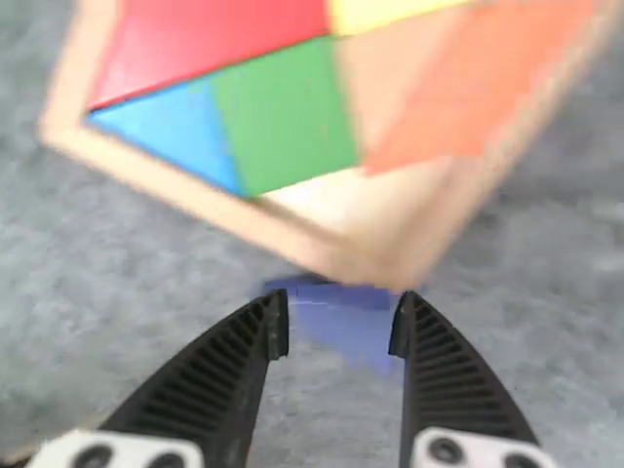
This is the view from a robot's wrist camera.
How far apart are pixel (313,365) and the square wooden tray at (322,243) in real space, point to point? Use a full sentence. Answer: The actual distance between pixel (313,365) and the square wooden tray at (322,243) is close to 5.4 cm.
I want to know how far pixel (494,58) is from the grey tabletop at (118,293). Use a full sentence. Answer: The vector from pixel (494,58) to the grey tabletop at (118,293) has a length of 14.5 cm.
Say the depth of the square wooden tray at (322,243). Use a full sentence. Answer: The square wooden tray at (322,243) lies at roughly 15.0 cm from the camera.
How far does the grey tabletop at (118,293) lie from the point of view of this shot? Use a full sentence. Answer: The grey tabletop at (118,293) sits 16.0 cm from the camera.
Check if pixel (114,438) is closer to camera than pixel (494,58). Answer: yes
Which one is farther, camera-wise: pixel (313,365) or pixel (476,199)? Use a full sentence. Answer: For pixel (313,365) versus pixel (476,199), the deeper object is pixel (313,365).
